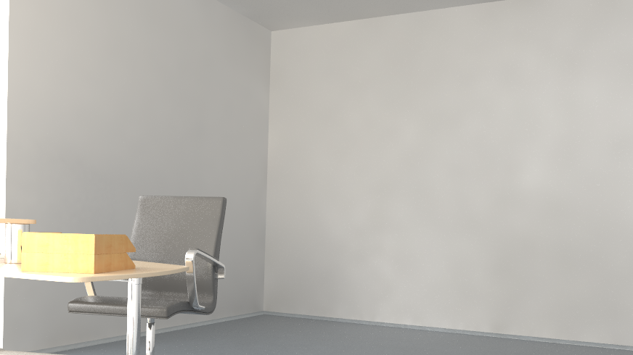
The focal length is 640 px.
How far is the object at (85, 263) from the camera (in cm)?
205.1
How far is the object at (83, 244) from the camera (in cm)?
205.0
